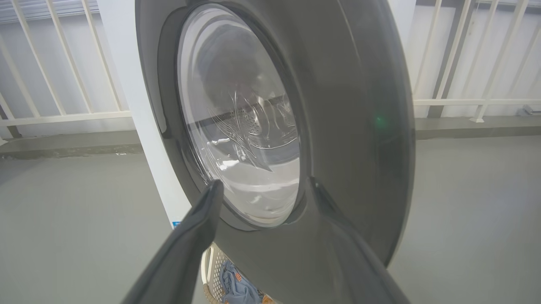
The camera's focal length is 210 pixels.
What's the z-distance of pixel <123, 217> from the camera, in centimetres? 79.2 cm
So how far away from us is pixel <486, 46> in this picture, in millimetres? 1171 mm
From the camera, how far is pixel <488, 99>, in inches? 50.5 in
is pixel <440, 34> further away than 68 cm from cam yes
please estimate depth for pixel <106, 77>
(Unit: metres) 1.092 m
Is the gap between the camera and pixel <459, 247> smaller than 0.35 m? no
